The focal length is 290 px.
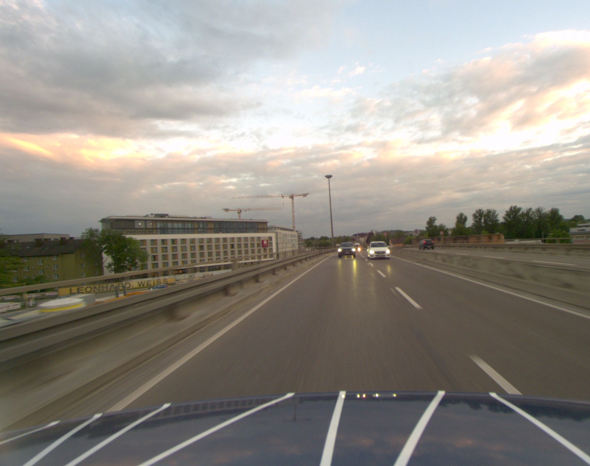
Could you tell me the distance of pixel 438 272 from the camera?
517 inches

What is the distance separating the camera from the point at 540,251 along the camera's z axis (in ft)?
65.5

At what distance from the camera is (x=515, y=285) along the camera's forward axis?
8.14m

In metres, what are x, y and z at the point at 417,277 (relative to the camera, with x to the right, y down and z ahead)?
(5.23, 1.88, 11.63)

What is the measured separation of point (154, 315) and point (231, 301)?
3005mm

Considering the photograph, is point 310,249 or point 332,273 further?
point 310,249

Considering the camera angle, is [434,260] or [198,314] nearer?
[198,314]

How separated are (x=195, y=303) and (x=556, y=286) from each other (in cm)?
906

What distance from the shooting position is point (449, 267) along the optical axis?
14381 millimetres

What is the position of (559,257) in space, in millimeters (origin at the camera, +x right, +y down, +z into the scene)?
(16520, 1500, 15769)

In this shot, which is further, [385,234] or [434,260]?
[385,234]

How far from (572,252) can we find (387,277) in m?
15.2

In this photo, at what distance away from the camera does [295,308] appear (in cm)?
761

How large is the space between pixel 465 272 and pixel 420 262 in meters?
6.94

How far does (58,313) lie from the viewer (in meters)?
24.0

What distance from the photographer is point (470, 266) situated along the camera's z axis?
12.1 metres

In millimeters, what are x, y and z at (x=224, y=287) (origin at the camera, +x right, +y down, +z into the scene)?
(-1738, 1416, 7912)

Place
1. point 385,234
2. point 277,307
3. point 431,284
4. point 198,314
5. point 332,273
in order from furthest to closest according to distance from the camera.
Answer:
point 385,234
point 332,273
point 431,284
point 277,307
point 198,314

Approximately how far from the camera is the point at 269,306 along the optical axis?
8031mm

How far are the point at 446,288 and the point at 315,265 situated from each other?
42.7ft

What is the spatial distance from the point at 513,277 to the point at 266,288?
8.36 meters

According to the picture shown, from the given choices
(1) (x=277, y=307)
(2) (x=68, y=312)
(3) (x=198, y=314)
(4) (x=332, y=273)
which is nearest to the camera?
(3) (x=198, y=314)

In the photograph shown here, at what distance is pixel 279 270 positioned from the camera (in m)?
14.4
